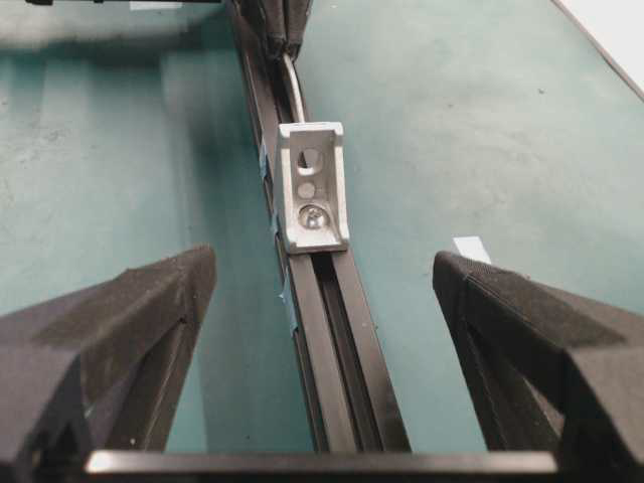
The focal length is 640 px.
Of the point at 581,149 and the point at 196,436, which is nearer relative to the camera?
the point at 196,436

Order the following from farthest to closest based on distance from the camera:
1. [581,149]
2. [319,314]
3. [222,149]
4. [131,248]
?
[581,149]
[222,149]
[131,248]
[319,314]

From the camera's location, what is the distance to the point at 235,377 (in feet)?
0.658

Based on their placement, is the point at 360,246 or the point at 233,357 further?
the point at 360,246

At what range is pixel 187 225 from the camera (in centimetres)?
24.4

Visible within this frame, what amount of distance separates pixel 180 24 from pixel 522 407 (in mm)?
286

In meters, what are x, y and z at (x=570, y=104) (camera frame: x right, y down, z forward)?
(0.133, -0.068, 0.327)

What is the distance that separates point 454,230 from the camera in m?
0.257

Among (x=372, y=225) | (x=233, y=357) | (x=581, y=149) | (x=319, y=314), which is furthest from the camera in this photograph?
(x=581, y=149)

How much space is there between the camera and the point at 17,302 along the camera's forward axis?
21.3 cm

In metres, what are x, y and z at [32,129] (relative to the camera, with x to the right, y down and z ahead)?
(-0.120, -0.046, 0.275)

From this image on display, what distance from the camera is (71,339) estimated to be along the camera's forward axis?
0.332 feet

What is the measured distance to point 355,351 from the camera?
0.552 ft

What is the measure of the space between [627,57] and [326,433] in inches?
12.23

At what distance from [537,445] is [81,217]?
18.3 cm

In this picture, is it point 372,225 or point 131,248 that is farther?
point 372,225

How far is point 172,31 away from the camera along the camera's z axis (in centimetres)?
33.9

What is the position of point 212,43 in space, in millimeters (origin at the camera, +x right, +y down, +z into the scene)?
(-51, -101, 334)

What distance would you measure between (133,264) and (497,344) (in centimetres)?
14.7

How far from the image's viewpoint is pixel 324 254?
0.194 m

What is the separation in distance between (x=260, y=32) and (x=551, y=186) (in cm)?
14.2

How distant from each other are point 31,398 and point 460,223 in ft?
0.654

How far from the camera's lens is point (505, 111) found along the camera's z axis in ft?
1.045
